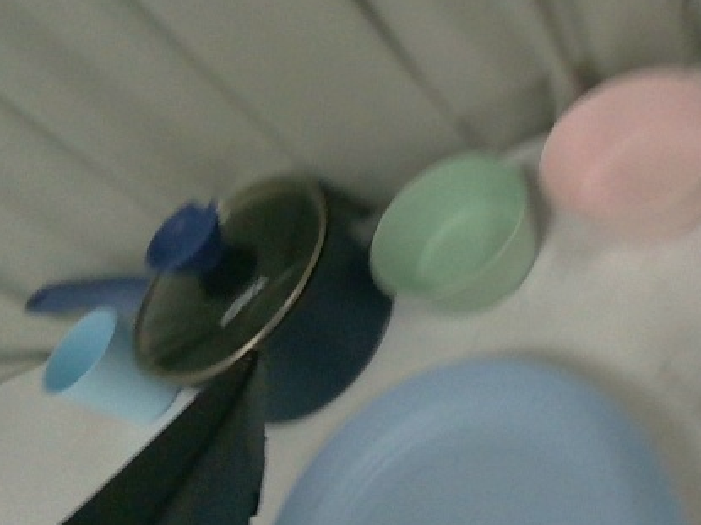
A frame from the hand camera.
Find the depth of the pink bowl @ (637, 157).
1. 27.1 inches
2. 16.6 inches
2
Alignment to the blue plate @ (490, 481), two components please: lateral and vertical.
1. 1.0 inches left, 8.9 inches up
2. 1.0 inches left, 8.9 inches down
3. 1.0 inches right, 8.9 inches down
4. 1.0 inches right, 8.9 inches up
3
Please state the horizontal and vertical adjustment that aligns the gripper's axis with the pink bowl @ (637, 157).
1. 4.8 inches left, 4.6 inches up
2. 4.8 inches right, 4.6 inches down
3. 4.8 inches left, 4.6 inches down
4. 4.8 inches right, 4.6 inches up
2
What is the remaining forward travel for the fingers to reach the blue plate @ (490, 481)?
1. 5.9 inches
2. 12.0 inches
1
